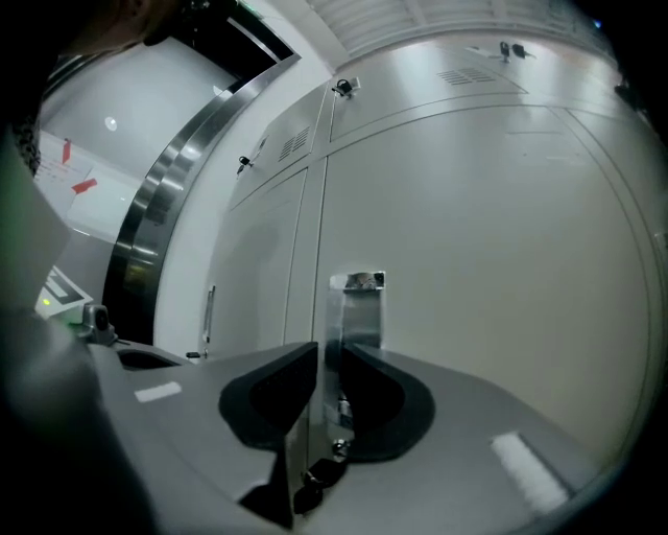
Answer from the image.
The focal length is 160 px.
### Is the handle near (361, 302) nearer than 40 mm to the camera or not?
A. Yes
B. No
B. No

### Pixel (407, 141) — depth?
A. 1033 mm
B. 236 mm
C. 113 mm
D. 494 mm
C. 113 mm

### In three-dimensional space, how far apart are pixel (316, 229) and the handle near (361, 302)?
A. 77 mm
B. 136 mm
A. 77 mm

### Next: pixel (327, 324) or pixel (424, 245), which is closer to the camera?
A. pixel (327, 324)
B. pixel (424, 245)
B. pixel (424, 245)

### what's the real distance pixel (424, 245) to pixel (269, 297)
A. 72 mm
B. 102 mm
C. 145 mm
C. 145 mm

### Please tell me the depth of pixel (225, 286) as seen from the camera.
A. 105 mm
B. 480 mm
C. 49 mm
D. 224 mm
D. 224 mm

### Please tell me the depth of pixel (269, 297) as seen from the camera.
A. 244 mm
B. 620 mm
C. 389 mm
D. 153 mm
D. 153 mm

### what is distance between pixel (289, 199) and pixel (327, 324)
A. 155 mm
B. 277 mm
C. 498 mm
A. 155 mm

